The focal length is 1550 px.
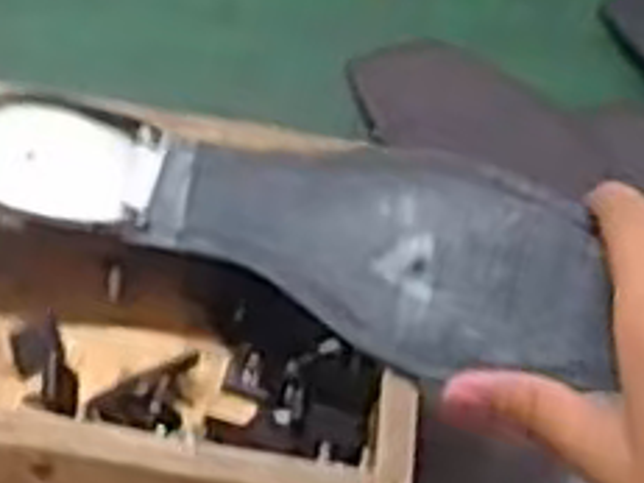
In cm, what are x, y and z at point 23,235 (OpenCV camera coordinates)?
(-11.7, -0.2, 60.2)

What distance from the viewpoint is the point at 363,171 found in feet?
1.908

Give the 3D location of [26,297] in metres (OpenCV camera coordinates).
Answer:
(-0.113, 0.021, 0.591)

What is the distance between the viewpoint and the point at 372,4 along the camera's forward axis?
0.724 metres

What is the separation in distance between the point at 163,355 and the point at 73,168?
7.9 cm

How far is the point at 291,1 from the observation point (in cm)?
71.9

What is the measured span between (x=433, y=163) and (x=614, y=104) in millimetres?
159

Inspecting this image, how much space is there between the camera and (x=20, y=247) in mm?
601

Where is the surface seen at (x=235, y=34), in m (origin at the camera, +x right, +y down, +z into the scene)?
(-0.040, -0.095, 0.708)

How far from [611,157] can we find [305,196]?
18.6cm

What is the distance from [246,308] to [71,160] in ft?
0.290

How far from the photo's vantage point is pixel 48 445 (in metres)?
0.517

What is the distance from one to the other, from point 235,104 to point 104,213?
0.135 metres

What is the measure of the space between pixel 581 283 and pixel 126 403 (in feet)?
0.555

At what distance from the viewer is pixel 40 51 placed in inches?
27.27

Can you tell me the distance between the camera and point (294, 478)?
1.724ft

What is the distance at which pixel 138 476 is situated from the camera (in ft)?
1.712

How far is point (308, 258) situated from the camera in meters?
0.566
